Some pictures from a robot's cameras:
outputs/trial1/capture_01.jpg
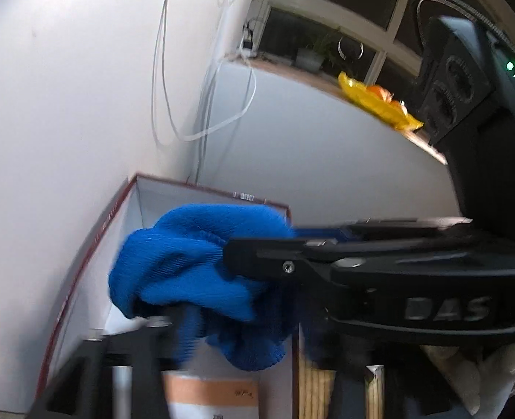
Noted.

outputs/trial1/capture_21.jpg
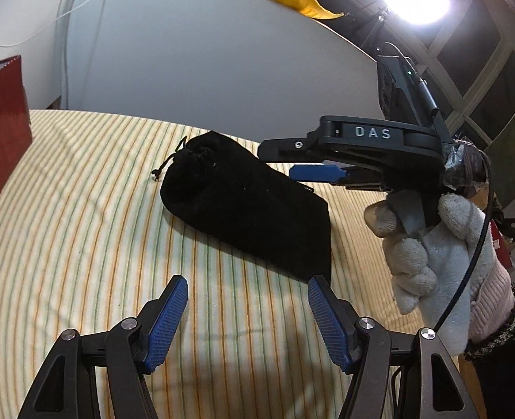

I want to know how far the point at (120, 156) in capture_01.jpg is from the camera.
Roughly 19.3 cm.
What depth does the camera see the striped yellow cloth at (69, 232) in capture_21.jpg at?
It's about 11.7 cm away.
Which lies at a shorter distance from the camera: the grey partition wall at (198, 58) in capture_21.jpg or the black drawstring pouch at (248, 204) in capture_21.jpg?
The black drawstring pouch sits closer.
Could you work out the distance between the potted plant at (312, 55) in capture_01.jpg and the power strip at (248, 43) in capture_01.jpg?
Approximately 40.6 cm.
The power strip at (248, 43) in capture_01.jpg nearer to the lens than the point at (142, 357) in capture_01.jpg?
Nope.
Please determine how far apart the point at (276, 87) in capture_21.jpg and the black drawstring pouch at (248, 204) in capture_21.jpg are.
About 40.5 cm apart.
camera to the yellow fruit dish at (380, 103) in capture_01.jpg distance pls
43.9 cm or so.
